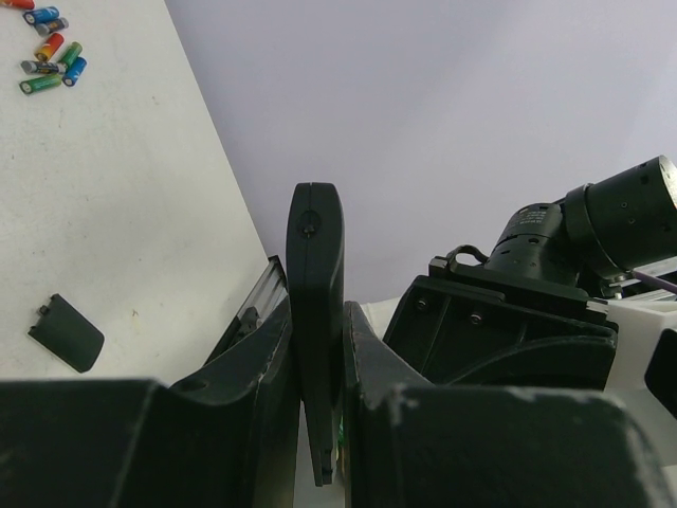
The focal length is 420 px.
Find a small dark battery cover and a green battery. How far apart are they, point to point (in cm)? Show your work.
Small dark battery cover: pixel (61, 330), depth ≈ 31.2 cm
Green battery: pixel (29, 87), depth ≈ 34.6 cm
Offset across the image ≈ 20.5 cm
Depth offset = 34.6 − 31.2 = 3.4 cm
Distance = √(offset across the image² + depth offset²) = √(20.5² + 3.4²) = 20.8 cm
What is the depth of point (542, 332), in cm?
19.5
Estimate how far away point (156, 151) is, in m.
0.527
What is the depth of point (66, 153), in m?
0.373
